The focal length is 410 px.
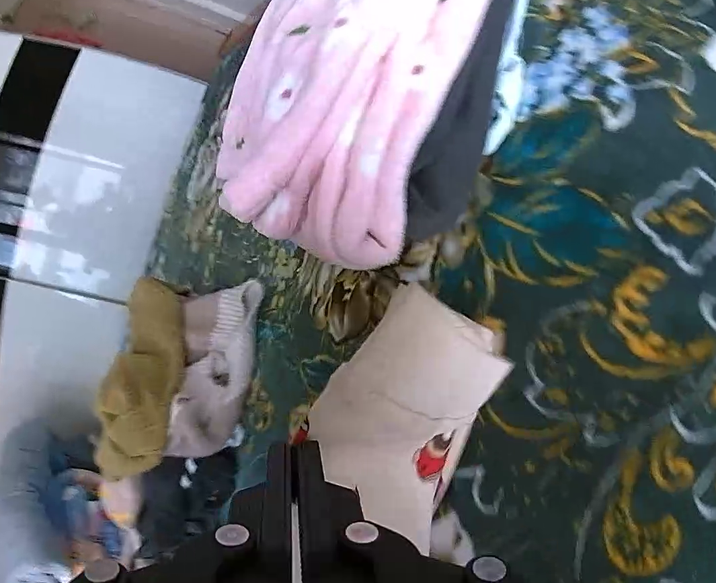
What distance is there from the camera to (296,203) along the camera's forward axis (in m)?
0.25

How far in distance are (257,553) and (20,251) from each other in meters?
1.85

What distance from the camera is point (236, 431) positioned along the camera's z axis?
0.49 meters

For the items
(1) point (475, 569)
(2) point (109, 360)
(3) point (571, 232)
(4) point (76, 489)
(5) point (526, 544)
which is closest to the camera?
(1) point (475, 569)

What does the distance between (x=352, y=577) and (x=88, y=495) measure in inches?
56.42

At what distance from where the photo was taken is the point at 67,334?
1.45 meters

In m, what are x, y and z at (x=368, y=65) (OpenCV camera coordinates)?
(0.011, -0.133, 0.217)

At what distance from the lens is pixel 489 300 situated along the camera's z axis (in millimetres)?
263

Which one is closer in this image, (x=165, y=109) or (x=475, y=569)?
(x=475, y=569)

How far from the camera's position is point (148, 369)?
48.7 centimetres

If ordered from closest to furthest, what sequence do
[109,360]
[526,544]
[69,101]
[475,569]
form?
[475,569], [526,544], [69,101], [109,360]

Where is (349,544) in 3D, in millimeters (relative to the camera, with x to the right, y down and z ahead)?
(0, 49, 69)

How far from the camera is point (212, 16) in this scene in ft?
8.49

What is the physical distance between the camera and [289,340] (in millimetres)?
448

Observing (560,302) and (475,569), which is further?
(560,302)

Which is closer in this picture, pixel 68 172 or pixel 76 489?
pixel 76 489

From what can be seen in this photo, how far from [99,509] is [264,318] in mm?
1077

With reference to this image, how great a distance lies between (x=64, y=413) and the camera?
145.9 centimetres

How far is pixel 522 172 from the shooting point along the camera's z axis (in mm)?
262

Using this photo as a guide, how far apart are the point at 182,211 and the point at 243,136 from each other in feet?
2.83

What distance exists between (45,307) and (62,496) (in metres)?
0.85

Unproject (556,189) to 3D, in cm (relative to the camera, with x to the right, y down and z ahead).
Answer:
(12.9, -6.7, 23.7)

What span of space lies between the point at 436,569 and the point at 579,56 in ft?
1.03
